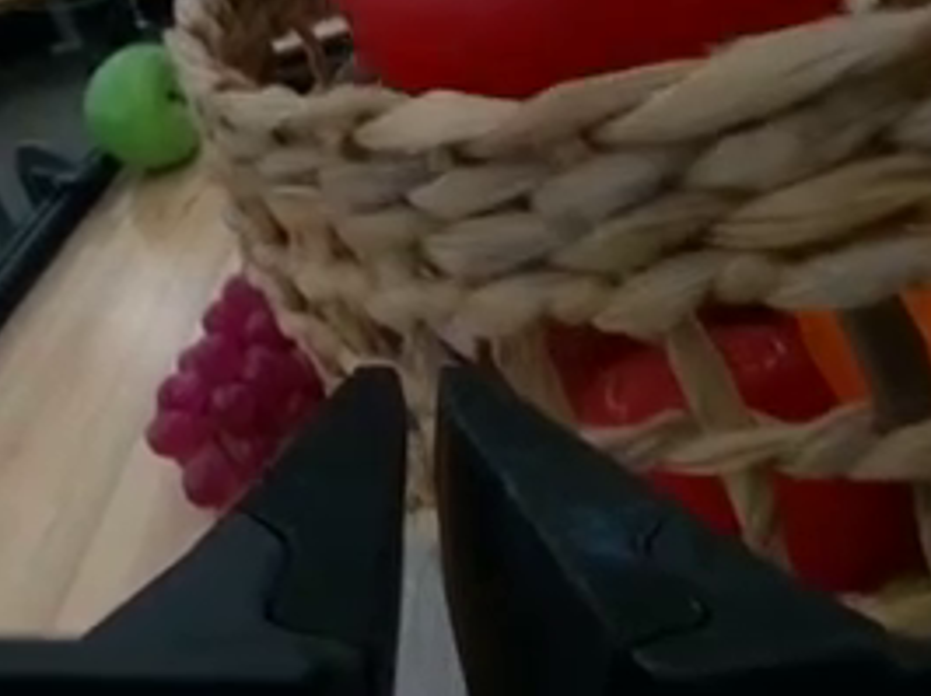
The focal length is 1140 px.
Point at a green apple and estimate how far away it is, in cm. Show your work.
Location: (134, 103)
Edge pixels: (116, 59), (157, 170)
Size in the image = √((157 - 116)² + (170 - 59)²) = 118 px
Actual size ≈ 7.7 cm
Distance = focal length · actual size / size in the image = 1140 · 7.7 / 118 = 74.4 cm
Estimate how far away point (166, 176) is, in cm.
75.1
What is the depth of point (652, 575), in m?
0.066
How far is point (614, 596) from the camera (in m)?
0.064
